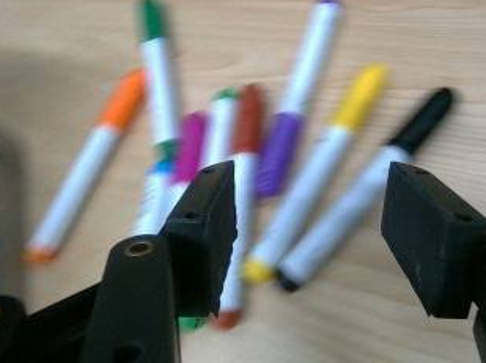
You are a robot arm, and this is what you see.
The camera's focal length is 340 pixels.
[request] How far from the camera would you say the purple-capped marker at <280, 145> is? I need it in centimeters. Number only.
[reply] 18.4
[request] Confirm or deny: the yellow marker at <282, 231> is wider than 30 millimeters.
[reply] No.
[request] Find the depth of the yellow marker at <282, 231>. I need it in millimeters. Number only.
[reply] 171
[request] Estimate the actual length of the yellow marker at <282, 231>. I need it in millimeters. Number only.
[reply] 135
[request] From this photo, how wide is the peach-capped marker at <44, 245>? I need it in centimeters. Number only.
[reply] 1.6
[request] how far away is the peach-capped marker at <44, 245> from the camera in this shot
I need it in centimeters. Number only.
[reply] 19.7
